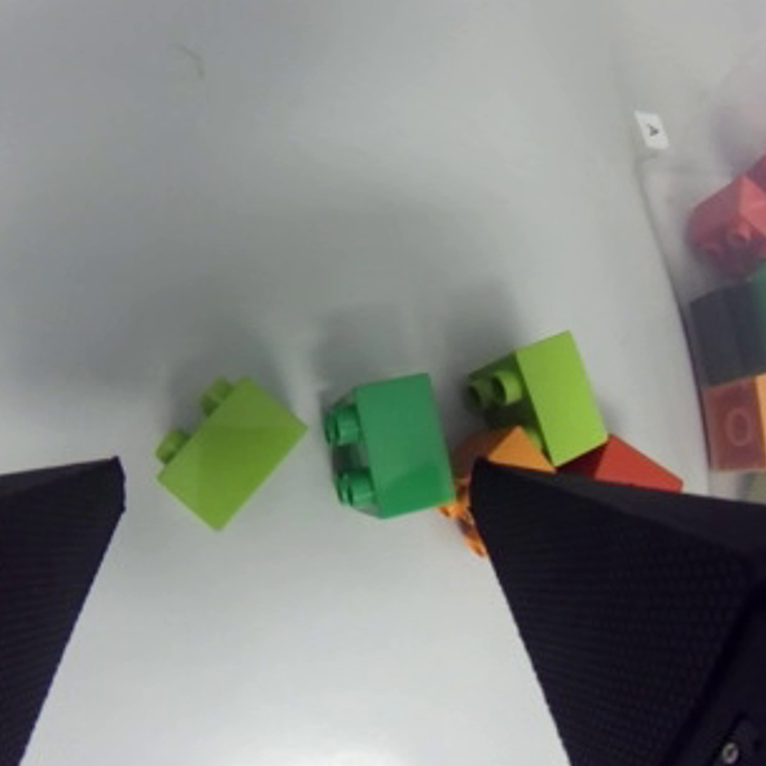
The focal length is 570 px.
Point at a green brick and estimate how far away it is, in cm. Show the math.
Pixel: (381, 422)
Edges: (373, 385), (400, 513)
Span in the image = √((400 − 373)² + (513 − 385)²) = 131 px
True span ≈ 3.0 cm
Depth = focal length × true span ÷ span in the image = 570 × 3.0 ÷ 131 = 13.1 cm
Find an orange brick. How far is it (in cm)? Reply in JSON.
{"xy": [749, 406], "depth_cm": 14.3}
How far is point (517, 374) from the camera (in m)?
0.139
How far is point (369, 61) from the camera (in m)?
0.192
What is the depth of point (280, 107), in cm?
18.3
